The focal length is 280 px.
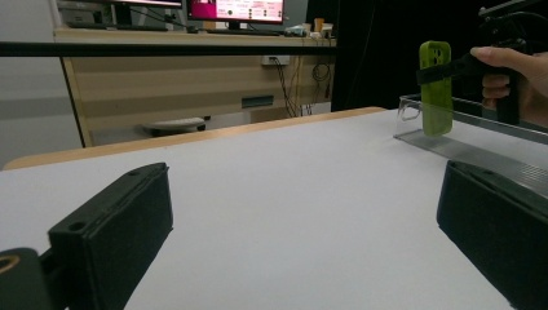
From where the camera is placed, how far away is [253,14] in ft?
5.80

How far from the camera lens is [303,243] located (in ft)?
0.80

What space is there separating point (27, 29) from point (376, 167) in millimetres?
1295

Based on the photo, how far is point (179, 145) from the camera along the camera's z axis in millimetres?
429

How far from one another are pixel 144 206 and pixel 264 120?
204.8cm

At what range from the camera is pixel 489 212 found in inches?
2.88

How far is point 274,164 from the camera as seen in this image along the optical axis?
38.6cm

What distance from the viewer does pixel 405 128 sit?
1.592 feet

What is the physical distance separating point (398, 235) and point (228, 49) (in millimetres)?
1063

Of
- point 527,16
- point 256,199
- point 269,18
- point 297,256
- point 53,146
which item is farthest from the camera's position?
point 269,18

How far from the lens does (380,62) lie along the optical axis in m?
1.43

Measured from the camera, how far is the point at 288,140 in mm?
470

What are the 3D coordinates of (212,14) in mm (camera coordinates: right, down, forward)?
(-378, -854, 1700)

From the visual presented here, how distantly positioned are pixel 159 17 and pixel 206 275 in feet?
5.93

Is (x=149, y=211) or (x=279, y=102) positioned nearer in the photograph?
(x=149, y=211)

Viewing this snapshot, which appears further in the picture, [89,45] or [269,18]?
[269,18]

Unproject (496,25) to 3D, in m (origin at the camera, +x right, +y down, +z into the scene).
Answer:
(0.297, -0.173, 0.371)
